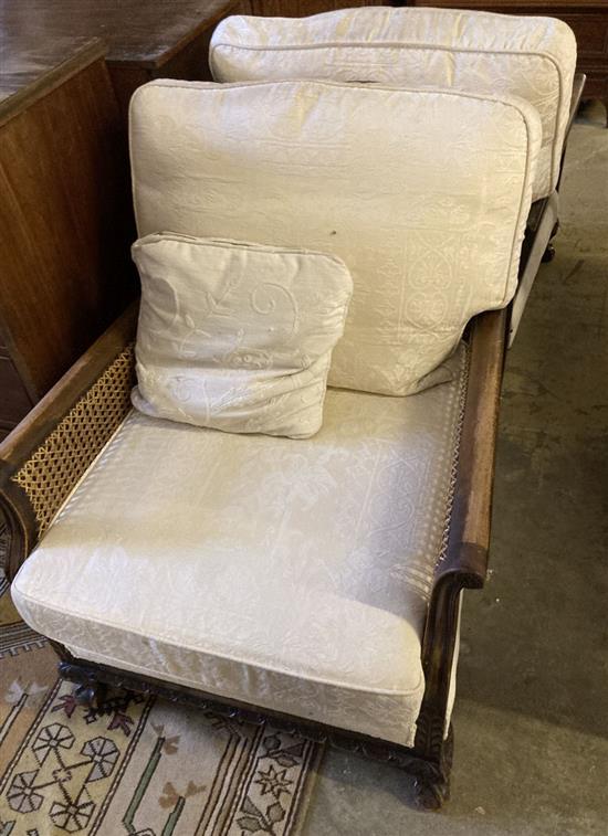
Q1. Compute the depth of the cream back cushion at [353, 200] in camera coordinates.
A. 1.55 m
B. 0.99 m
A1. A. 1.55 m

Q2. What's the distance from my viewpoint to the brocade fabric cushion at [261, 558]?
A. 3.15 m
B. 1.01 m
C. 2.15 m
D. 1.47 m
A2. D. 1.47 m

Q3. Could you estimate how far pixel [383, 602] is from the camera?
A. 1.41 m
B. 2.69 m
A3. A. 1.41 m

Q4. From the brocade fabric cushion at [261, 558], how far is the cream back cushion at [353, 200]?
A. 0.99 m
B. 0.53 m
A4. B. 0.53 m

Q5. What's the depth of pixel [442, 46] in this frame?
A. 1.06 m
B. 1.61 m
A5. B. 1.61 m

Q6. How far is pixel [175, 536] from where the picture was taken?
A. 2.54 m
B. 0.90 m
C. 1.51 m
A6. C. 1.51 m

Q7. Pixel [442, 46] to pixel [154, 212], how far?
A. 0.51 m
B. 0.24 m
A7. A. 0.51 m

